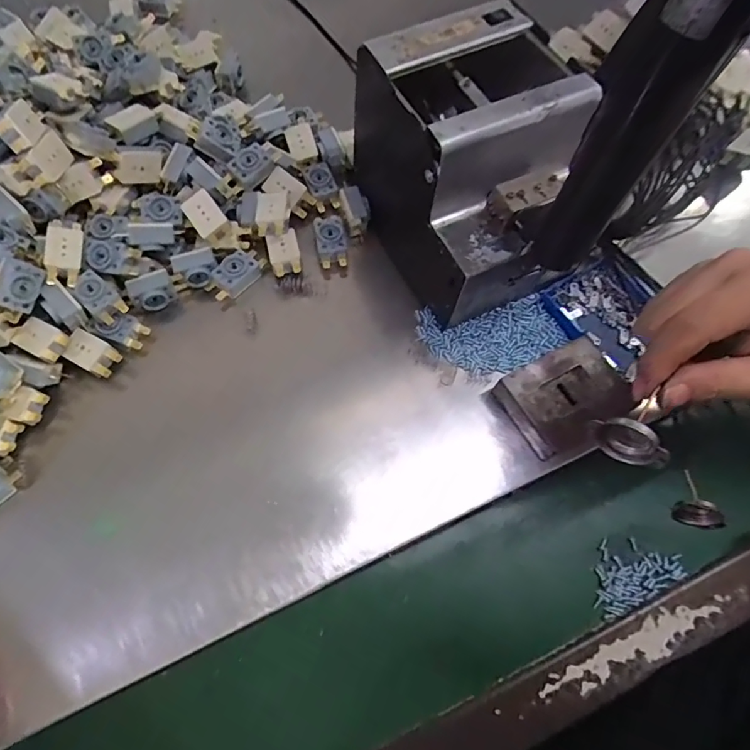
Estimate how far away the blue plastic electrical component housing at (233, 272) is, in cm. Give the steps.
Edges: (216, 298), (257, 261)
Physical size ≈ 5.0 cm
Size in the image = sqrt((257 - 216)^2 + (298 - 261)^2) = 55 px
Focal length ≈ 490 px
Depth = focal length * physical size / size in the image = 490 * 5.0 / 55 = 44.5 cm
